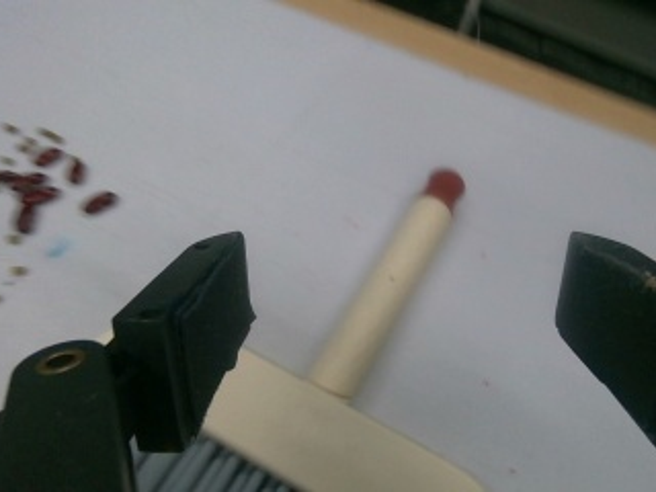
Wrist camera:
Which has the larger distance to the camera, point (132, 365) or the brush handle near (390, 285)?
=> The brush handle near (390, 285)
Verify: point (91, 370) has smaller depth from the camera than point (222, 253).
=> Yes
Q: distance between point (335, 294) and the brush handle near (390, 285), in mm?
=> 28 millimeters
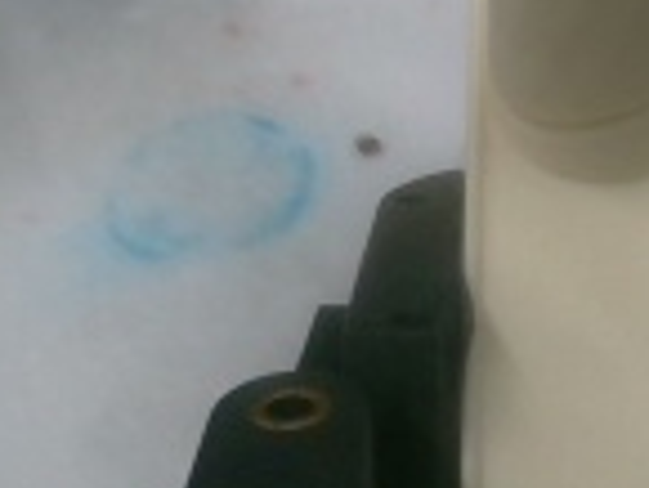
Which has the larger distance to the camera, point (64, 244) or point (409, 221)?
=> Point (64, 244)
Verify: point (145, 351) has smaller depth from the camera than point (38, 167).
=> Yes
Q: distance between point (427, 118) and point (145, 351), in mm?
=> 82 millimeters
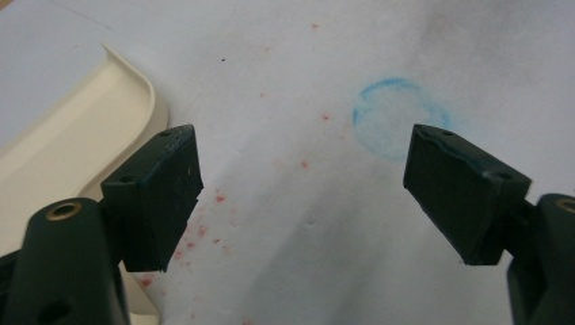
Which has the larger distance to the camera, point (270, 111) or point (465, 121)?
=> Point (270, 111)
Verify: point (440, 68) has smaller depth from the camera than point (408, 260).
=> No
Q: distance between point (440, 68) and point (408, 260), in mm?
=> 103 millimeters
